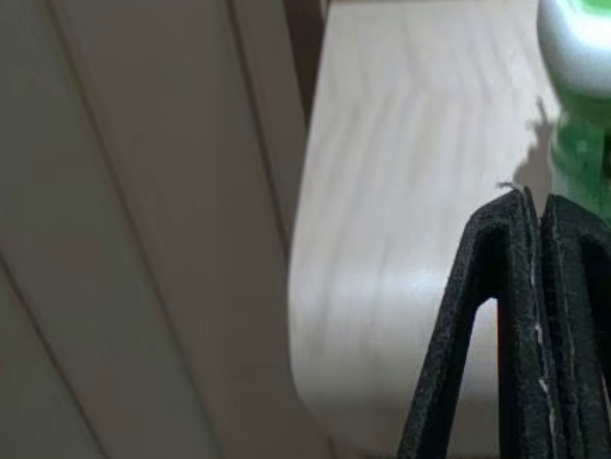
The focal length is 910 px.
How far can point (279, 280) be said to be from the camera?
0.841 metres

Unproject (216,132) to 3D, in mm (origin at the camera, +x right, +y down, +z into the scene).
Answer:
(-65, -75, 731)

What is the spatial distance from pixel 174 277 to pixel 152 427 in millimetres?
239

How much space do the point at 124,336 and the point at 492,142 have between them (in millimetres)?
627

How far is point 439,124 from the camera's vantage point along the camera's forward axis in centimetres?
35.9

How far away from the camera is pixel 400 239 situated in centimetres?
31.5

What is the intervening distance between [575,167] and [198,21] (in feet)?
1.411

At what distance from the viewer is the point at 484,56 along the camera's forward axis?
392 millimetres

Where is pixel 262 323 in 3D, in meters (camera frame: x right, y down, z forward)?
(-0.036, 0.089, 0.883)

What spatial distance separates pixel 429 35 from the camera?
0.412 metres

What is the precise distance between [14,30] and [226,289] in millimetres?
291

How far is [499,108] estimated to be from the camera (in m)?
0.361

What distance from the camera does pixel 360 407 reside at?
0.305 metres

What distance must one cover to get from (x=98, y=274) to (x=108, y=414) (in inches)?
8.55

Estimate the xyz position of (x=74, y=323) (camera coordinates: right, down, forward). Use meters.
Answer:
(-0.210, 0.088, 0.899)

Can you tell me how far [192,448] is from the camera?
1037 mm

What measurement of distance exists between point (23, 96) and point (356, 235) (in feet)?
1.551

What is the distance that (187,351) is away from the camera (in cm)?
92.0
